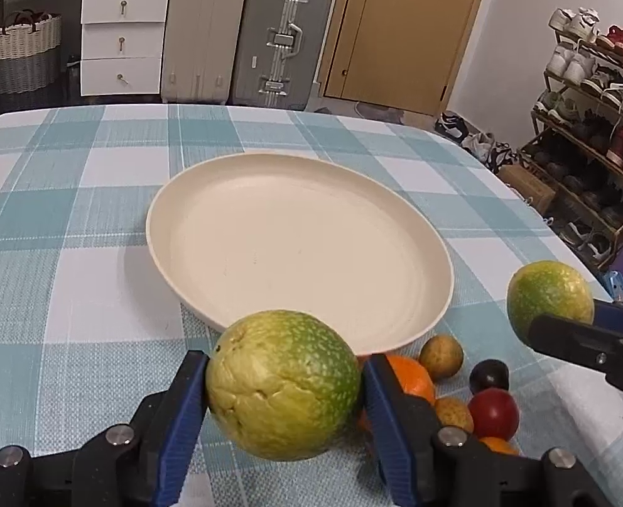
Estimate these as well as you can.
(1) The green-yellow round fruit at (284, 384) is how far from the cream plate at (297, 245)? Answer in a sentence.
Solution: The segment joining the cream plate at (297, 245) and the green-yellow round fruit at (284, 384) has a length of 19.5 cm.
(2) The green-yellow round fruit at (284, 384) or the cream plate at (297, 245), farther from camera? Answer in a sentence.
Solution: Seen from the camera, of the green-yellow round fruit at (284, 384) and the cream plate at (297, 245) the further one is the cream plate.
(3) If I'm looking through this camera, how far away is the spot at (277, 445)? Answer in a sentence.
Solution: The distance from the camera to the spot at (277, 445) comes out to 10.1 cm.
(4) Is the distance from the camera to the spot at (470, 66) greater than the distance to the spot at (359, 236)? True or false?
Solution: True.
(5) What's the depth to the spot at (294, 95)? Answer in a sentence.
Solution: The spot at (294, 95) has a depth from the camera of 172.9 cm.
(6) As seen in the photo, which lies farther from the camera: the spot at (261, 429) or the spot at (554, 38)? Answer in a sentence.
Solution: For the spot at (261, 429) versus the spot at (554, 38), the deeper object is the spot at (554, 38).
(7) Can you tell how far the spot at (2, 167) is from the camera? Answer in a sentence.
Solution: In this image, the depth of the spot at (2, 167) is roughly 28.8 cm.
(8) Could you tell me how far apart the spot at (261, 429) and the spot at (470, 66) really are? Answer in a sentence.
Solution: The distance from the spot at (261, 429) to the spot at (470, 66) is 291.0 cm.
